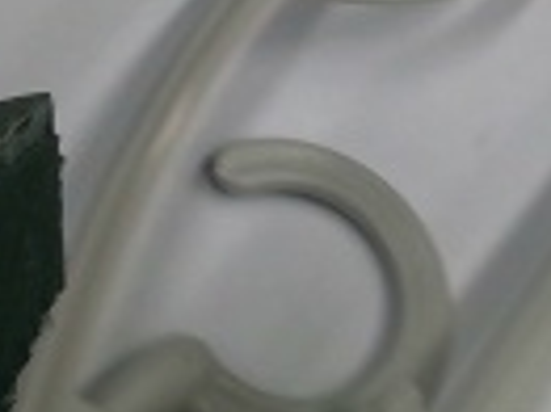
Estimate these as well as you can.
Question: For pixel 414,81 and pixel 460,367, whose distance to the camera is larger?
Answer: pixel 414,81

Question: Estimate depth: pixel 544,145. Answer in inches. Leave out the unit.
Answer: 8.5

Question: How much is the distance from pixel 460,367 to pixel 52,401 (inches)? Leave out the unit.
Answer: 3.1

